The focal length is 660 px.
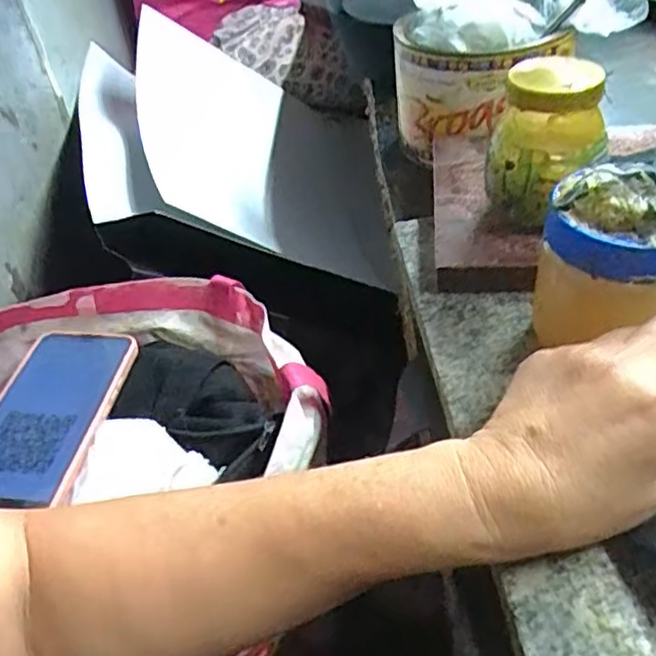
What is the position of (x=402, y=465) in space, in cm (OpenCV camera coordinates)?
(3.2, 5.9, 28.5)

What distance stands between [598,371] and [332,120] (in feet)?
3.971

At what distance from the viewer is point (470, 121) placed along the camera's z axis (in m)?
0.525

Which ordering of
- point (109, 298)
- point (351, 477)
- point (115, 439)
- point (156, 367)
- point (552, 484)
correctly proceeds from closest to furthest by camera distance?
point (552, 484) → point (351, 477) → point (115, 439) → point (156, 367) → point (109, 298)

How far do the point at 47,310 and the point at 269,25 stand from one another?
0.847 meters

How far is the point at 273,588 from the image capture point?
0.277 metres

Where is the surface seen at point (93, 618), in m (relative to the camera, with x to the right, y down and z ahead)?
(-0.097, 0.120, 0.273)

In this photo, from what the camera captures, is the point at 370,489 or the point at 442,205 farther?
the point at 442,205

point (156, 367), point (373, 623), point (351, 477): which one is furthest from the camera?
point (373, 623)

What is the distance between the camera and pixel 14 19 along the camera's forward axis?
3.252 feet

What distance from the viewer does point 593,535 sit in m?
0.265

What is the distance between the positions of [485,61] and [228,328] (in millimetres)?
287

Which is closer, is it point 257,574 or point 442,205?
point 257,574

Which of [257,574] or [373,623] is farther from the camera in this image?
[373,623]

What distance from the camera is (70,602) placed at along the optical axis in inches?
10.75

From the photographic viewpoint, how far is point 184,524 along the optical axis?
0.283m

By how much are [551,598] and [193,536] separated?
15.0cm

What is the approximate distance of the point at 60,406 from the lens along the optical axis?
1.474 feet

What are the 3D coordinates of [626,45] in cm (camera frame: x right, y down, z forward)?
(32.4, -30.7, 71.4)

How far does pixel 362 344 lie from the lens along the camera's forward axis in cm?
76.6

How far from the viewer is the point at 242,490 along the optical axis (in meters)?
0.301

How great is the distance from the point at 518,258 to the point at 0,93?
36.22 inches

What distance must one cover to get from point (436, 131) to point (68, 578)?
1.408 feet
